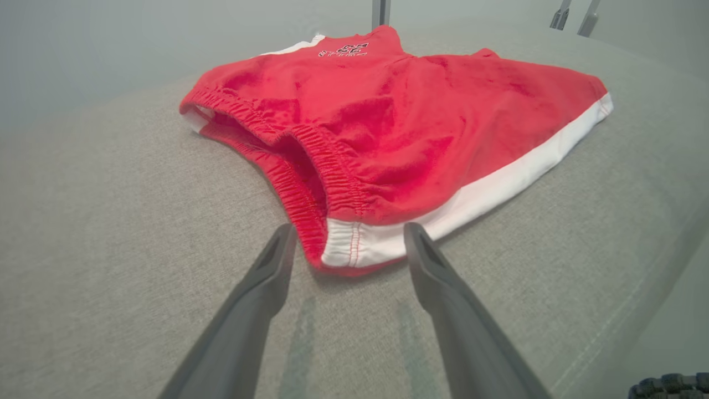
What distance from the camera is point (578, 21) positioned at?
1077 millimetres

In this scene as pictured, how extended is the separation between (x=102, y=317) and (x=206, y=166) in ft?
0.347

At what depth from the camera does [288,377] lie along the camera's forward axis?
11.5cm

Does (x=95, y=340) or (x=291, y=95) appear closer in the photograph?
(x=95, y=340)

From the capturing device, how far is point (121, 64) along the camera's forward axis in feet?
1.673

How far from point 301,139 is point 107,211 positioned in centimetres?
13.2

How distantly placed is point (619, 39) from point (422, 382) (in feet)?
4.830

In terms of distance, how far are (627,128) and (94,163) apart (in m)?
0.447

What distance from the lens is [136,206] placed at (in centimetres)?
16.6

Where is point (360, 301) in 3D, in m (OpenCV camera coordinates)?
(0.003, 0.044, 0.136)

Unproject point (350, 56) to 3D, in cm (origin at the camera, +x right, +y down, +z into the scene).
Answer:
(-0.4, -17.0, 29.6)

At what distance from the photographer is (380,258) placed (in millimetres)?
128

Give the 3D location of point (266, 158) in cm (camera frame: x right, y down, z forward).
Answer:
(-5.5, -3.4, 17.2)

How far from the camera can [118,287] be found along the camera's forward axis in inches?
5.21

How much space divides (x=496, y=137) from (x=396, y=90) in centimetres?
9.4

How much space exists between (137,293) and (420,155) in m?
0.169

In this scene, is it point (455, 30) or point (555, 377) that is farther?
point (455, 30)

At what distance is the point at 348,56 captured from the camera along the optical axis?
29.6cm

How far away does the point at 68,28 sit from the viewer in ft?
1.436

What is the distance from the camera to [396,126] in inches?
8.14

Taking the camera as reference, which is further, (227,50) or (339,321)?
(227,50)

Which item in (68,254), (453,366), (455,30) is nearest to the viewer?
(453,366)

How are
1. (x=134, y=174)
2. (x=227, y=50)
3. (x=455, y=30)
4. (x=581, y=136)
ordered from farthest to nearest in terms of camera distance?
(x=227, y=50) > (x=455, y=30) > (x=581, y=136) > (x=134, y=174)
